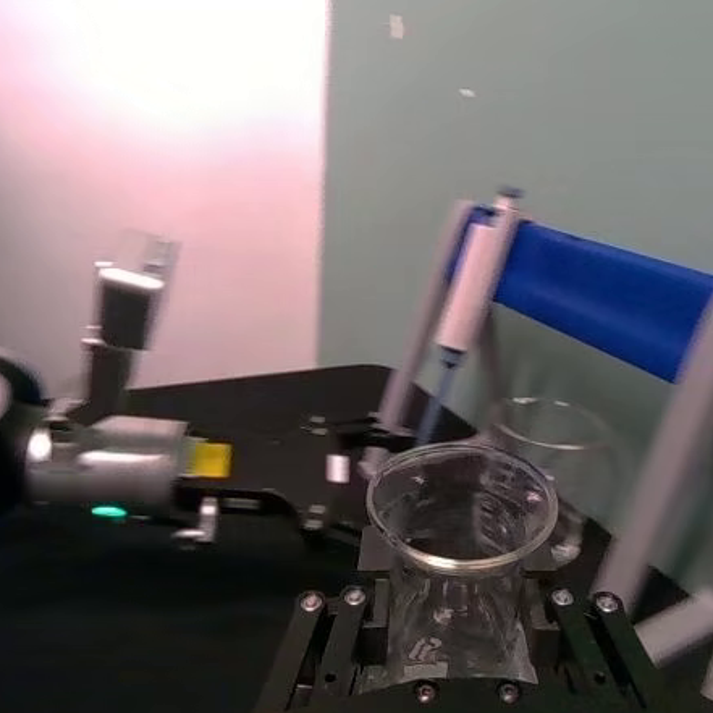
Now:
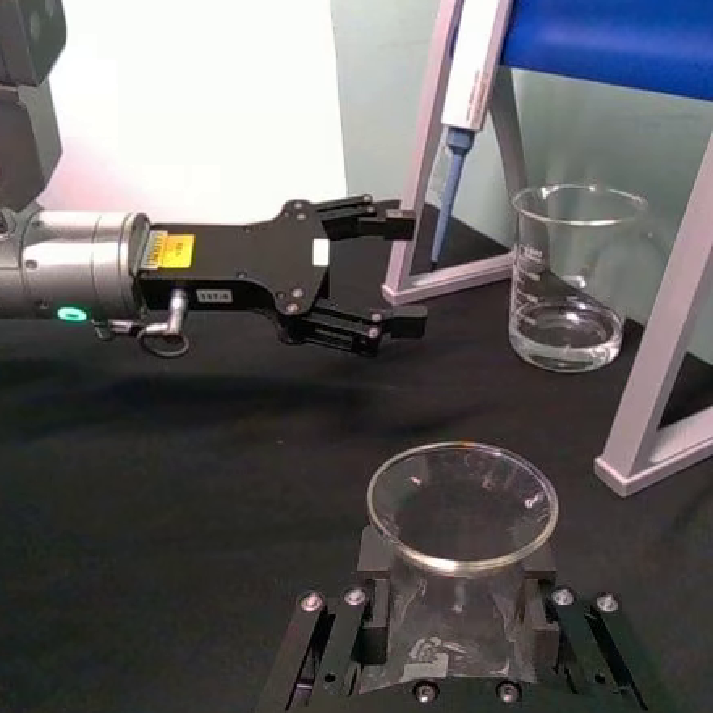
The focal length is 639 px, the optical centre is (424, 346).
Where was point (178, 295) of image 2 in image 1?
[211, 501]
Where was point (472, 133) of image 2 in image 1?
[464, 352]
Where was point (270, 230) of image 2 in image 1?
[294, 442]
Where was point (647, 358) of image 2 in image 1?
[610, 583]
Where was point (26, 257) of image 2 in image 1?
[81, 462]
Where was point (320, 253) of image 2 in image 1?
[334, 468]
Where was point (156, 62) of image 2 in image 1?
[158, 217]
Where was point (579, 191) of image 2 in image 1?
[549, 406]
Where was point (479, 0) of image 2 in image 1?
[478, 250]
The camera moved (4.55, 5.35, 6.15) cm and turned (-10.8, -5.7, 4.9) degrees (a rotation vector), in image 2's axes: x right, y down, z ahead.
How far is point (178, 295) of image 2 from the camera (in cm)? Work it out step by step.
Same point in image 1: (211, 501)
Lens distortion: small
Without the rotation = (211, 501) rotated by (10.8, 5.7, -4.9) degrees = (293, 389)
Disparity in x = 293 - 178 = 115 px
Pixels from centre = 293 - 424 = -131 px
Depth = (focal length * move right - pixels from centre * move ahead) / disparity = (639 * 4.55 - (-131) * 6.15) / 115 = (2907.45 - (-805.65)) / 115 = 3713.1 / 115 = 32.3 cm
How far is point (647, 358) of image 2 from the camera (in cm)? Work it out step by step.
Same point in image 1: (610, 583)
Lens distortion: small
Without the rotation = (610, 583) rotated by (10.8, 5.7, -4.9) degrees = (685, 440)
Disparity in y = 440 - 358 = 82 px
Pixels from centre = 440 - 346 = 94 px
Depth = (focal length * move down - pixels from centre * move ahead) / disparity = (639 * 5.35 - 94 * 6.15) / 82 = (3418.65 - 578.1) / 82 = 2840.55 / 82 = 34.6 cm
